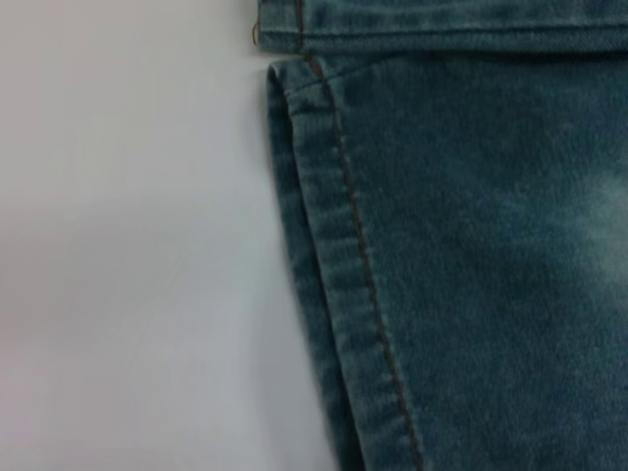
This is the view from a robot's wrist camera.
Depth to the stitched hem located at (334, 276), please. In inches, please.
8.3 inches
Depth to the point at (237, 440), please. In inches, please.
7.9 inches
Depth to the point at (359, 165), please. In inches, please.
8.6 inches
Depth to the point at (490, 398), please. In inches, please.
7.8 inches
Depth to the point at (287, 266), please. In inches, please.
8.4 inches
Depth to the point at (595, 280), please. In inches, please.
8.0 inches
